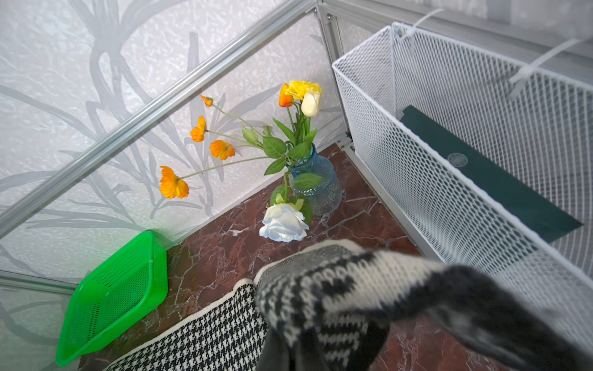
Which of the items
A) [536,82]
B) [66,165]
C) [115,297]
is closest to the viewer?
[536,82]

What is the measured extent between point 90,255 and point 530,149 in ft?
3.73

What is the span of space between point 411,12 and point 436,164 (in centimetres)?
21.1

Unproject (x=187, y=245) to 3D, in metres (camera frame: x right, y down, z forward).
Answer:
(-0.376, 0.202, 0.770)

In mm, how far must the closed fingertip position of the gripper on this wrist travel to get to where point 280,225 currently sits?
211

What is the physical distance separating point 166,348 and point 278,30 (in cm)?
83.2

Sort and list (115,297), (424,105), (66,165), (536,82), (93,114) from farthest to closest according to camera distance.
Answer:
(115,297), (66,165), (93,114), (424,105), (536,82)

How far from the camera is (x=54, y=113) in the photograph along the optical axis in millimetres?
456

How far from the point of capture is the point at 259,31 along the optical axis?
446mm

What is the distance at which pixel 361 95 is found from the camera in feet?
0.77

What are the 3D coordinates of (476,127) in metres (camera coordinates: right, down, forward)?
(0.220, -0.066, 0.245)

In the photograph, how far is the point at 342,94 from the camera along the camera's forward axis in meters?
0.29

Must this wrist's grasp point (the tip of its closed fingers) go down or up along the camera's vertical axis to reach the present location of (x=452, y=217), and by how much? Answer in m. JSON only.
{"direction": "up", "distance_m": 0.026}

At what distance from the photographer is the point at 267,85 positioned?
562 mm

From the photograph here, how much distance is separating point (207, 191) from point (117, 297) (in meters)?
0.52

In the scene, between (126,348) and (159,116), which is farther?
(126,348)

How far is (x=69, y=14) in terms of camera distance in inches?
14.57

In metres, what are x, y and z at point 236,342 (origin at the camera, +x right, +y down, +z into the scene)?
(-0.131, 0.359, 0.516)

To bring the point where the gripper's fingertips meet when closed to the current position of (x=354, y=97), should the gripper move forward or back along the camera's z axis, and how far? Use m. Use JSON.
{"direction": "forward", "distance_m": 0.159}

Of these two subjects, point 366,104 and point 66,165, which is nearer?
point 366,104

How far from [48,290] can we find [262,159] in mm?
905

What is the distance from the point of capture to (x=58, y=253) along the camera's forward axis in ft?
2.30

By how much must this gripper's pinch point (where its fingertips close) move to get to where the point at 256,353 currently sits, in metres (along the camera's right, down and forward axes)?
(-0.077, 0.308, 0.386)

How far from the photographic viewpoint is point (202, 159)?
650 millimetres

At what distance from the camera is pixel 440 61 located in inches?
9.22

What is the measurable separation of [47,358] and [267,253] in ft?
2.67
